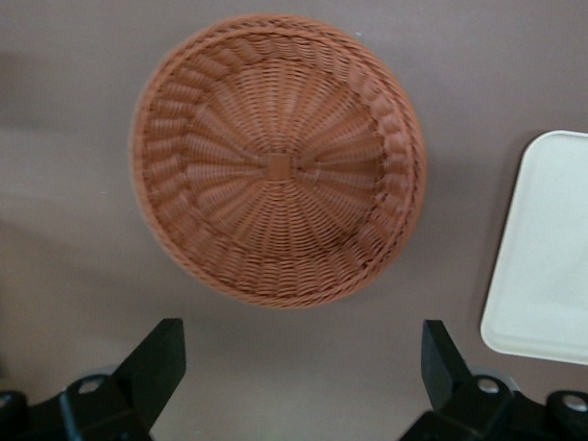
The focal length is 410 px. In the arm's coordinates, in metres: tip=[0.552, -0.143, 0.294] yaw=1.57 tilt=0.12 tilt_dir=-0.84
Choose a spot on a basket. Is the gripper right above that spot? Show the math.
Basket: at (276, 160)
Going straight down, the gripper lands at: (345, 181)
Gap right in the image ≈ -0.073 m
Gap up in the image ≈ 0.025 m
Image right, in the arm's axes = (cos(yaw), sin(yaw)) = (cos(1.57), sin(1.57)) = (0.001, 1.000)
Image up, in the arm's axes = (-sin(yaw), cos(yaw)) = (-1.000, 0.001)
Move = gap right · image right + gap up · image up = -0.073 · (0.001, 1.000) + 0.025 · (-1.000, 0.001) = (-0.025, -0.073) m
New position = tip + move = (0.552, -0.143) + (-0.025, -0.073) = (0.527, -0.216) m
Distance to move = √((-0.025)² + (-0.073)²) = 0.077 m
Lined up (within 0.02 m)? 0.077 ≥ 0.02, so no
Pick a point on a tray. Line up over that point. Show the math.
Tray: at (584, 254)
Going straight down, the gripper lands at: (345, 181)
Gap right in the image ≈ 0.264 m
Gap up in the image ≈ -0.085 m
Image right, in the arm's axes = (cos(yaw), sin(yaw)) = (cos(1.57), sin(1.57)) = (0.001, 1.000)
Image up, in the arm's axes = (-sin(yaw), cos(yaw)) = (-1.000, 0.001)
Move = gap right · image right + gap up · image up = 0.264 · (0.001, 1.000) + (-0.085) · (-1.000, 0.001) = (0.085, 0.264) m
New position = tip + move = (0.552, -0.143) + (0.085, 0.264) = (0.637, 0.121) m
Distance to move = √(0.085² + 0.264²) = 0.277 m
Lined up before the move (within 0.02 m)? 0.277 ≥ 0.02, so no
